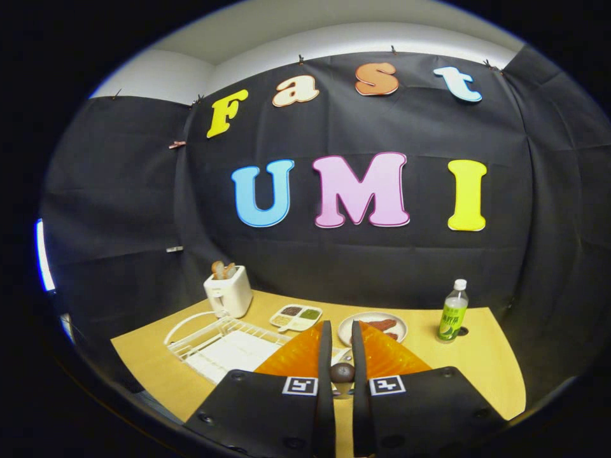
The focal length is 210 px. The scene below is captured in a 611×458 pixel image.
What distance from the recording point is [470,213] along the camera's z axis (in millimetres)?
577

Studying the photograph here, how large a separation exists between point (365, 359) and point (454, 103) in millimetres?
980

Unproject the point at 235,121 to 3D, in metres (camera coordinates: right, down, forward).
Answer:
(-0.387, -0.626, 0.902)

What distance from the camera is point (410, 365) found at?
65 millimetres

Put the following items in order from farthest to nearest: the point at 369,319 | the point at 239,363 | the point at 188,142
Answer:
1. the point at 188,142
2. the point at 369,319
3. the point at 239,363

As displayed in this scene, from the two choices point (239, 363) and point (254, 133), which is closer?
point (239, 363)

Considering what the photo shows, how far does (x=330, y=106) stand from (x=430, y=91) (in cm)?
43.6

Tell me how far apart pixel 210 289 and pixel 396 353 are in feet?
2.247

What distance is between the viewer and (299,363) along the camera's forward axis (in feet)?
0.258

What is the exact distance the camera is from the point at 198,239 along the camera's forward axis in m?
1.054

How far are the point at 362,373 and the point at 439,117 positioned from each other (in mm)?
897

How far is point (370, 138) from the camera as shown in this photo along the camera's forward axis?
2.238 feet

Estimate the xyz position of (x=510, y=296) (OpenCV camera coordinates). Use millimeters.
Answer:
(877, 342, 529)

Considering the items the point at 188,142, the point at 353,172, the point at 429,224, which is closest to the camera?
the point at 429,224

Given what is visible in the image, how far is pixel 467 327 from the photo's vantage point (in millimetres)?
412

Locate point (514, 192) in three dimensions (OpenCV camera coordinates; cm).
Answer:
(79.4, -18.4, 48.9)

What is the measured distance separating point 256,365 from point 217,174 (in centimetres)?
93.7

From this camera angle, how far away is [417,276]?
2.209ft

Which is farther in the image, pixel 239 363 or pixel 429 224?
pixel 429 224

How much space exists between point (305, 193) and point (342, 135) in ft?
0.974

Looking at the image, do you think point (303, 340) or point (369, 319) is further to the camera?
point (369, 319)

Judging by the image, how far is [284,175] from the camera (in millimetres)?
821

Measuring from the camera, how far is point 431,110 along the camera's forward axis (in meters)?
0.577
